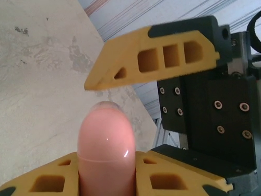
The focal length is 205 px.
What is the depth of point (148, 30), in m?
0.094
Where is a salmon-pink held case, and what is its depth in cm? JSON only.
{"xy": [105, 140], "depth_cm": 7.0}
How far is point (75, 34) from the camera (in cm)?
55.5
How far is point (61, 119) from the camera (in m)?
0.375
